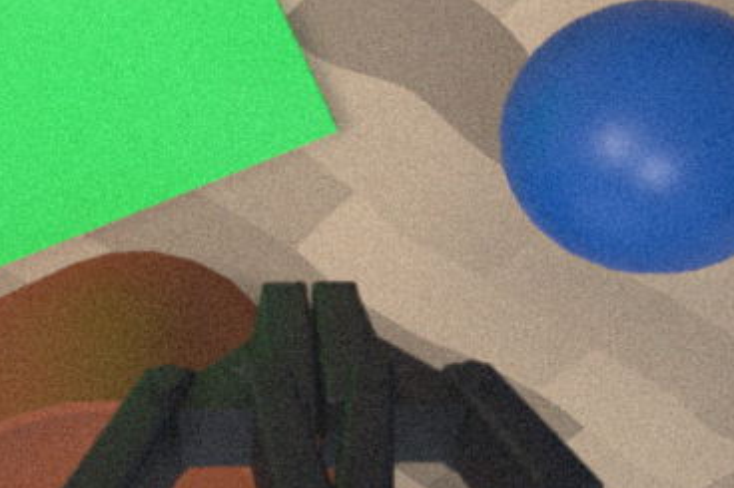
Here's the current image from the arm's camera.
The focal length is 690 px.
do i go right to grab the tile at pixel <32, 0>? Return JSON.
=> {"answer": false}
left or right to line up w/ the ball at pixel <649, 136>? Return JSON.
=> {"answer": "right"}
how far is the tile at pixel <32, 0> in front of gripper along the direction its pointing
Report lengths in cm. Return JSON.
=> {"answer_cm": 5.9}
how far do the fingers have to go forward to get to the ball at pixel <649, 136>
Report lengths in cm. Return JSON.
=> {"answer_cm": 1.0}
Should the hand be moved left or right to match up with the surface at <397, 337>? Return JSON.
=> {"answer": "right"}
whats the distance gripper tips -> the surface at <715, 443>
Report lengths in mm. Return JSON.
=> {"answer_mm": 198}
